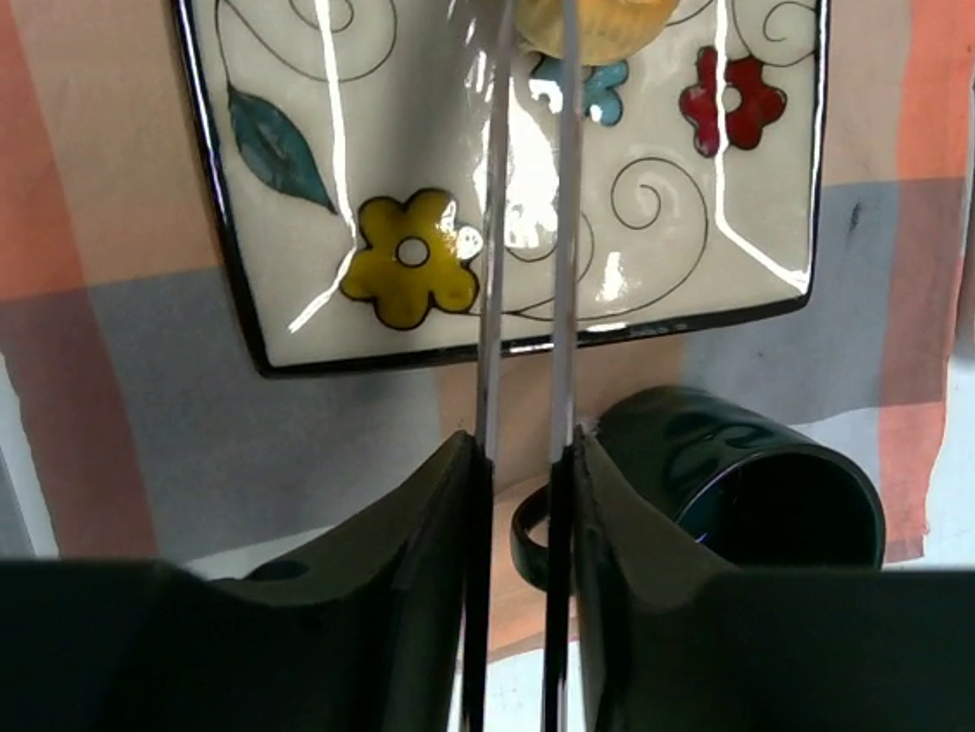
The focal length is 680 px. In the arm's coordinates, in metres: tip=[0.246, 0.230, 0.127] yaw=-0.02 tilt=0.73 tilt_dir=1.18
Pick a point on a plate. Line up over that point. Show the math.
Plate: pixel (339, 73)
Spot straight below the gripper: (450, 362)
Offset right in the image: about -0.033 m
Offset up in the image: about 0.094 m
Image right, in the arm's axes = (cos(yaw), sin(yaw)) = (cos(-0.02), sin(-0.02)) = (1.000, -0.020)
Image up, in the arm's axes = (-sin(yaw), cos(yaw)) = (0.020, 1.000)
Move = offset right * image right + offset up * image up = -0.033 * (1.000, -0.020) + 0.094 * (0.020, 1.000) = (-0.031, 0.095) m
Goal = tip + move = (0.246, 0.230) + (-0.031, 0.095) = (0.215, 0.325) m
Length of the move = sqrt((-0.031)^2 + 0.095^2) = 0.100 m
Lined up to begin with (within 0.02 m)? 0.100 >= 0.02, so no
